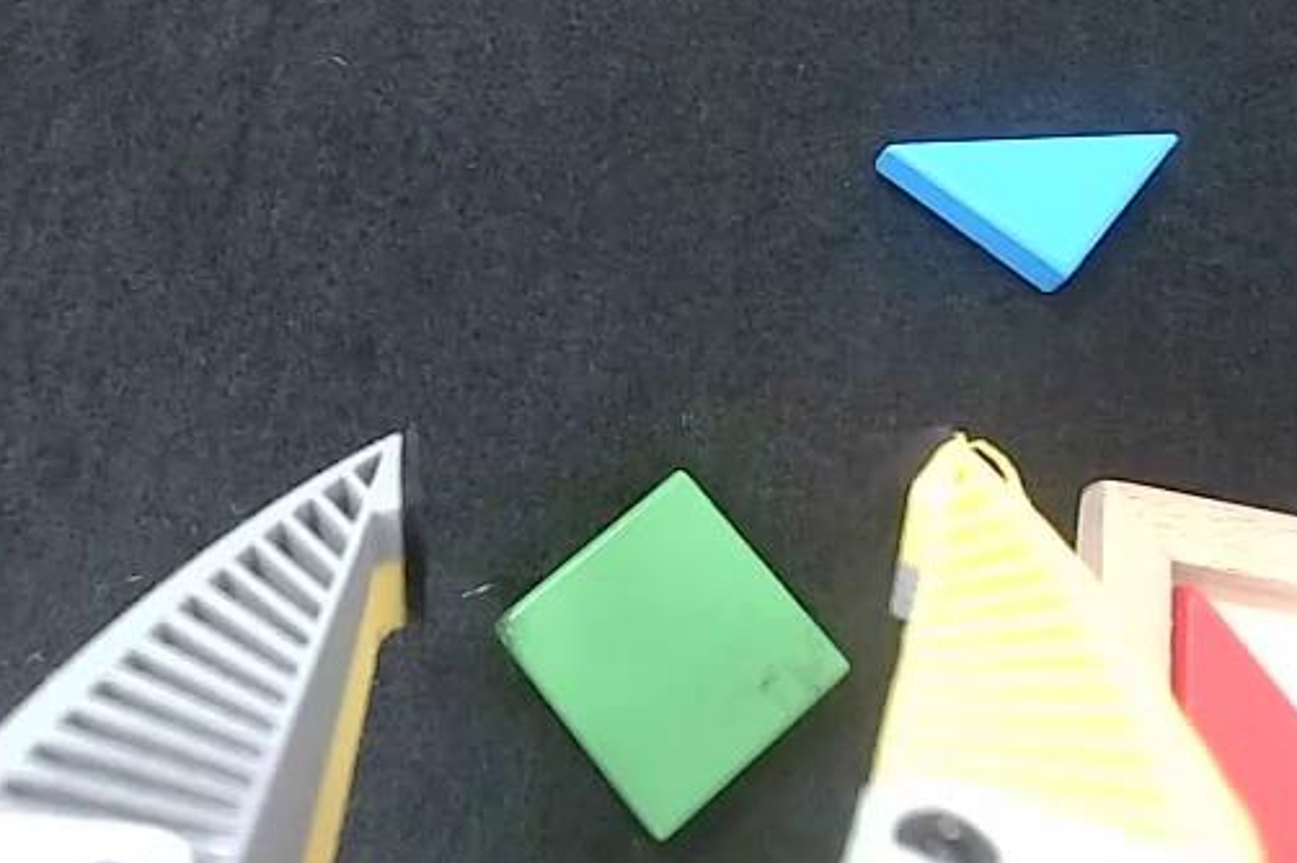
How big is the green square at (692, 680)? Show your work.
Real span: about 3.6 cm
Edges: (580, 547), (758, 758)
Span in pixels = sqrt((758 - 580)^2 + (758 - 547)^2) = 276 px
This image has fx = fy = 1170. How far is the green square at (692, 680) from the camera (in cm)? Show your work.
Distance = focal length * real span / span in pixels = 1170 * 3.6 / 276 = 15.3 cm
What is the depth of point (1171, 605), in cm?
16.5
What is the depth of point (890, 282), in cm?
18.9
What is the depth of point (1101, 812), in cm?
8.1
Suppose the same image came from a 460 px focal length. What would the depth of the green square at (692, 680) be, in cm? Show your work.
Distance = focal length * real span / span in pixels = 460 * 3.6 / 276 = 6.0 cm
